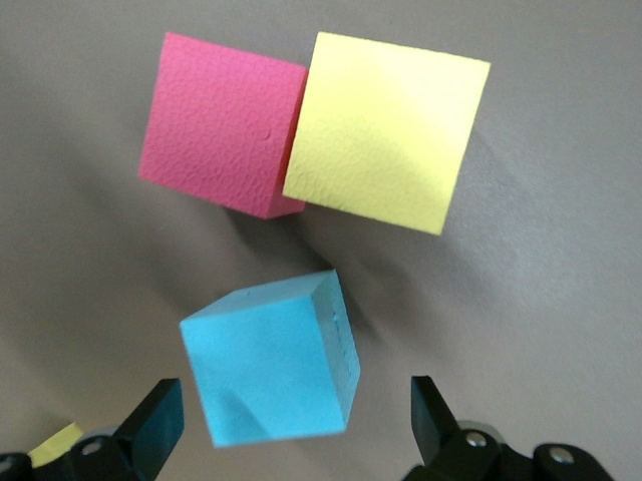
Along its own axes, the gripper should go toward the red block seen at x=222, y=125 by 3 centimeters to the left and 11 centimeters up.
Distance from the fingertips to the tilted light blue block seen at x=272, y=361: 2 centimeters.
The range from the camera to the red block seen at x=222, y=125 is 15 centimeters.
